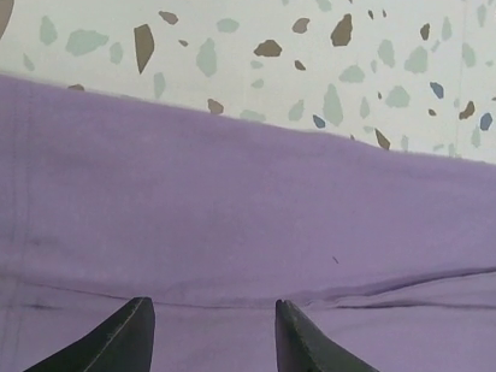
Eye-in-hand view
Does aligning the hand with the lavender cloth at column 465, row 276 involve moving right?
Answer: Yes
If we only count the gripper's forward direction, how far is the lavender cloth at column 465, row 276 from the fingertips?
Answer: 0.138 meters
